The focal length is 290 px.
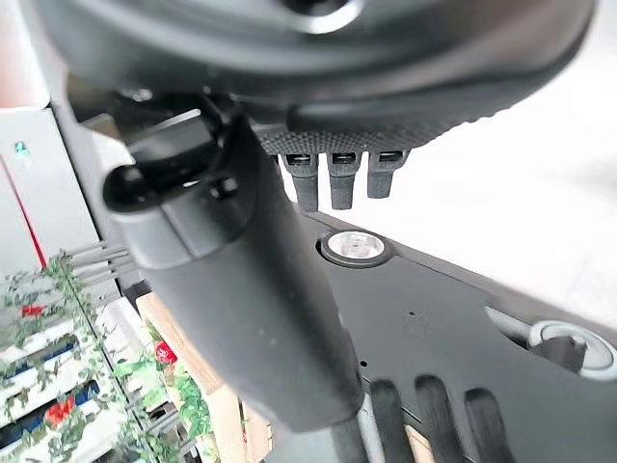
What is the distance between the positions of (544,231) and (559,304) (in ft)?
0.485

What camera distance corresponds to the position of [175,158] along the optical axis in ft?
0.166

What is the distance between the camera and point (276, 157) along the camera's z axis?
13.0 centimetres

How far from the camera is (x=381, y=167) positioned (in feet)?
0.448

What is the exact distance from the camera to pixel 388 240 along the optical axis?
77.0 centimetres

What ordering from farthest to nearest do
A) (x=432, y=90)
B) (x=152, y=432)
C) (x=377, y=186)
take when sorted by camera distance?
(x=152, y=432), (x=377, y=186), (x=432, y=90)

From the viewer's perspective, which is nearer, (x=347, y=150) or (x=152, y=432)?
(x=347, y=150)

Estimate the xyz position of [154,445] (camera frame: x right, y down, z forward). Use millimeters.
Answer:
(-615, 837, 1172)

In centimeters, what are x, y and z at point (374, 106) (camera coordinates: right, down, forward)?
(1.3, -2.5, 5.5)

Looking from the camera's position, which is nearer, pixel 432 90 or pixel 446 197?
pixel 432 90

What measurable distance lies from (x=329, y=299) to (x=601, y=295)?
66.6cm

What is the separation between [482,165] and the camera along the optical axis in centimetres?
56.0

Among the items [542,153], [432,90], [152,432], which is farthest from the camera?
[152,432]

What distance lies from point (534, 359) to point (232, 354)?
1.835ft

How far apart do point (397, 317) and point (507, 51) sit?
0.537 meters

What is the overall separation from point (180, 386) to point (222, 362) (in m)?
0.776

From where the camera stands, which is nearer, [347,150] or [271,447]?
[347,150]

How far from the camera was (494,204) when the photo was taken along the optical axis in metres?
0.568

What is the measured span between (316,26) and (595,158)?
24.36 inches

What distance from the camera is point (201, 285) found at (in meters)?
0.053

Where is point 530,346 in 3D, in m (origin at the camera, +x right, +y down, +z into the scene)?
(0.367, 0.174, 0.466)

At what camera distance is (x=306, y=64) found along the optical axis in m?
0.043

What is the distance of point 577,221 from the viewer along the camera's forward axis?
0.486 metres
